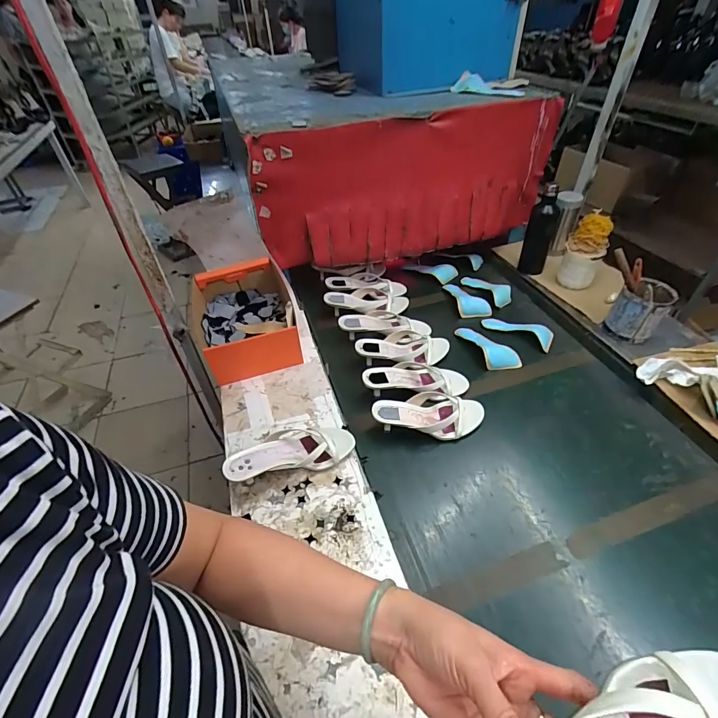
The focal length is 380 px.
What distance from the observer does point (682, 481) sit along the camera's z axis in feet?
2.203

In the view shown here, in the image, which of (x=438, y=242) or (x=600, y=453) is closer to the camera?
(x=600, y=453)

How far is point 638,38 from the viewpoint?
1.062 m

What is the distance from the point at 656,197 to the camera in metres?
2.235

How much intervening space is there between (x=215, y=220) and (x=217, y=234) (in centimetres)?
4.0

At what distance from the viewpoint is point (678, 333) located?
3.157 ft

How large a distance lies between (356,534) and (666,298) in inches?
34.71

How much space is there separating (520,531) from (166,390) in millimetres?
1689

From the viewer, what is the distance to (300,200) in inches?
35.73

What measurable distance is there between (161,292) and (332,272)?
0.451 metres

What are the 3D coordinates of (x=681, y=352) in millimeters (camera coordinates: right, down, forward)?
(730, -14, 864)

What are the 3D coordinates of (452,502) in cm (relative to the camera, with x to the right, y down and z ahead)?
(16.0, 24.7, 65.3)

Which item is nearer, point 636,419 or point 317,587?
point 317,587

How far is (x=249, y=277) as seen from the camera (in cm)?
98.7

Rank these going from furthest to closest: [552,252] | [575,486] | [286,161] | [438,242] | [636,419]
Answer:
[552,252]
[438,242]
[286,161]
[636,419]
[575,486]

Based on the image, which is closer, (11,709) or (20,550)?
(11,709)

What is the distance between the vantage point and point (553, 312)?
1034 millimetres

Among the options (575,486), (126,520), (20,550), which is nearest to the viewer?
(20,550)

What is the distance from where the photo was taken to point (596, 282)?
1.048 metres

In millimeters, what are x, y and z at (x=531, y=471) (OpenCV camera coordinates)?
(308, 201, 681)

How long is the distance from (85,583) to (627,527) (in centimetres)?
72.3

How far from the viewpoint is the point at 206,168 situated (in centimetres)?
199.8
